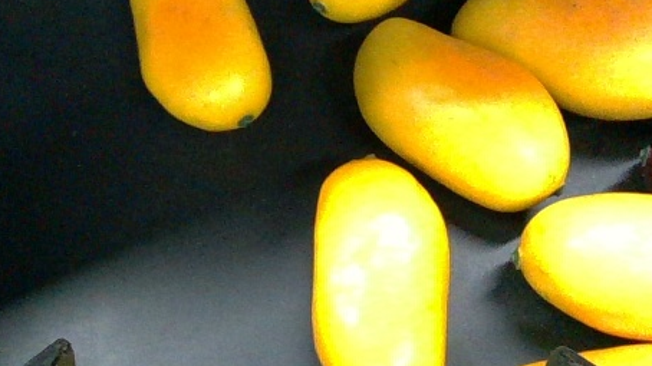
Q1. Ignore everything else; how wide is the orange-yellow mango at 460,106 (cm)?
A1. About 7 cm, judging by the image.

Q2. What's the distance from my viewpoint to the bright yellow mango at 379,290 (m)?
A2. Roughly 0.24 m.

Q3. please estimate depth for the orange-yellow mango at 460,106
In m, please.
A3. It's roughly 0.26 m from the lens.

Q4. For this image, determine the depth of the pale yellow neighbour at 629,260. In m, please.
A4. Close to 0.22 m.

